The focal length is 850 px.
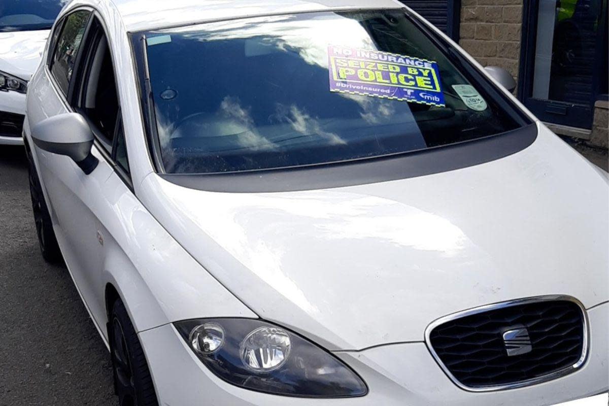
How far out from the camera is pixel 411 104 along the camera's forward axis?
11.4ft

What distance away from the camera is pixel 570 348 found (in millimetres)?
2414

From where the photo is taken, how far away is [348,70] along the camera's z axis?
11.6 feet

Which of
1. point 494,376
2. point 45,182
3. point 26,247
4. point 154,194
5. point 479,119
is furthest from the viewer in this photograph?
point 26,247

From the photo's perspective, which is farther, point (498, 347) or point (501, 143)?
point (501, 143)

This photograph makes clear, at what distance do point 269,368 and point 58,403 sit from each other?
1643mm

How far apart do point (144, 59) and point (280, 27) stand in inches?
24.4

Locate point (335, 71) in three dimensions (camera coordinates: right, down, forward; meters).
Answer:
(0.13, -0.54, 3.52)

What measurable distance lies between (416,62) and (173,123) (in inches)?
44.1

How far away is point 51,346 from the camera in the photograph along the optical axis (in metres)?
4.15

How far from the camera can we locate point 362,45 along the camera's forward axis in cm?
367

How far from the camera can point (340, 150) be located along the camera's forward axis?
3.21m

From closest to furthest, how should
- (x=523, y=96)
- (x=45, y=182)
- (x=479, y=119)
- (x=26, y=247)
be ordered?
(x=479, y=119), (x=45, y=182), (x=26, y=247), (x=523, y=96)

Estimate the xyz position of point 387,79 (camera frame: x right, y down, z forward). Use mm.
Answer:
(346, -513, 3543)

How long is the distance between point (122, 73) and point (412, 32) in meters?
1.36

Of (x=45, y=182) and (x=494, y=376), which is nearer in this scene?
(x=494, y=376)

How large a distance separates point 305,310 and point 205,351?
308 mm

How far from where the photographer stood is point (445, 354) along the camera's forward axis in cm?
232

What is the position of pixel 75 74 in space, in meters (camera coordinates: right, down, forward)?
(-1.12, -0.62, 4.16)

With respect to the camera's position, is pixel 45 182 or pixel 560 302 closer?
pixel 560 302

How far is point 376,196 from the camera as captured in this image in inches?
112

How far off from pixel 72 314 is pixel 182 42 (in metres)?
1.73

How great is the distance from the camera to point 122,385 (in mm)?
3031
